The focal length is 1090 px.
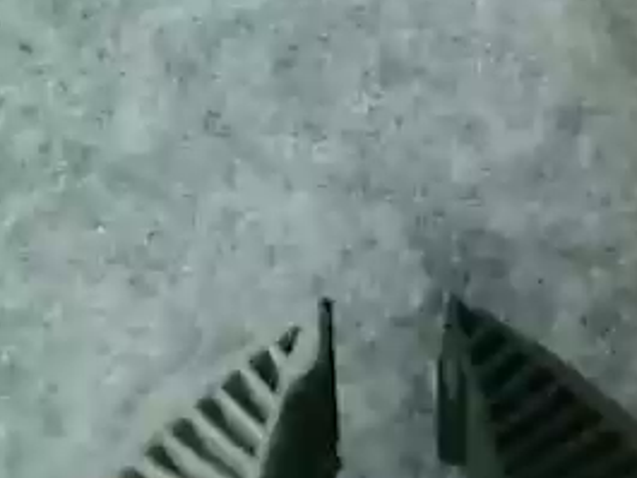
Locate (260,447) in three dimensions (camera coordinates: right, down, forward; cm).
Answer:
(-0.5, 2.0, 10.4)

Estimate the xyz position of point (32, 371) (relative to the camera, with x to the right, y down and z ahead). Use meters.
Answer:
(-0.038, 0.018, 0.154)

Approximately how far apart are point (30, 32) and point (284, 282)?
0.171 feet

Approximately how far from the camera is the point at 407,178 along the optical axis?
14.9 cm

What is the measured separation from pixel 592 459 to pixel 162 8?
0.302 feet

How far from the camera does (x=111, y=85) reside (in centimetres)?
15.8

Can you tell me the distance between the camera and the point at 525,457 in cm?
10.2

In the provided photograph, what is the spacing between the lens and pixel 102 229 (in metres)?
0.155

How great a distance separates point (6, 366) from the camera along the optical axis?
155 mm

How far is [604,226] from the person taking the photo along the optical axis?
0.144 m

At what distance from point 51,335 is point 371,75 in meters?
0.056

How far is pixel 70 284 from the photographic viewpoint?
155mm

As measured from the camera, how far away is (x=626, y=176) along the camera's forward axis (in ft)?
0.474

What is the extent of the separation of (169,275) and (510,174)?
0.160 feet

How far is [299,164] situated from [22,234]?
40 mm

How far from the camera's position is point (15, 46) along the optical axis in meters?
0.161

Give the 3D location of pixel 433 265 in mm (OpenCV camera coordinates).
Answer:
(16, 4, 147)

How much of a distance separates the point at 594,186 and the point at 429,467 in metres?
0.044
